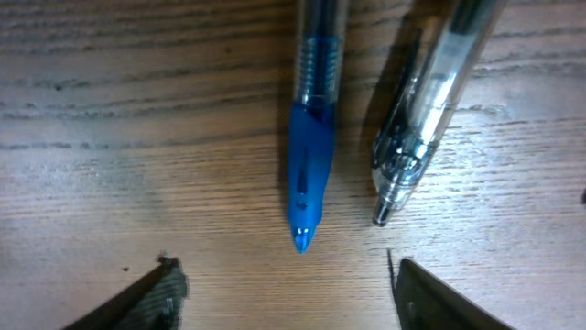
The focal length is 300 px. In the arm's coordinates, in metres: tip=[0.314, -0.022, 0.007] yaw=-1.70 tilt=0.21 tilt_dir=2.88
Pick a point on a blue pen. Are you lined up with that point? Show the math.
Blue pen: pixel (322, 14)
Going straight down, the gripper lands at: (290, 246)
Error right in the picture ~ 0.007 m
Error up in the picture ~ 0.072 m
Picture right, in the arm's axes = (cos(yaw), sin(yaw)) = (cos(-1.70), sin(-1.70)) = (-0.129, -0.992)
Picture up, in the arm's axes = (-sin(yaw), cos(yaw)) = (0.992, -0.129)
Move = error right * picture right + error up * picture up = 0.007 * (-0.129, -0.992) + 0.072 * (0.992, -0.129) = (0.071, -0.016) m
Goal = tip + move = (0.314, -0.022) + (0.071, -0.016) = (0.385, -0.038) m
Length of the move = sqrt(0.071**2 + (-0.016)**2) = 0.073 m
Lined up (within 0.02 m)? 0.073 >= 0.02, so no
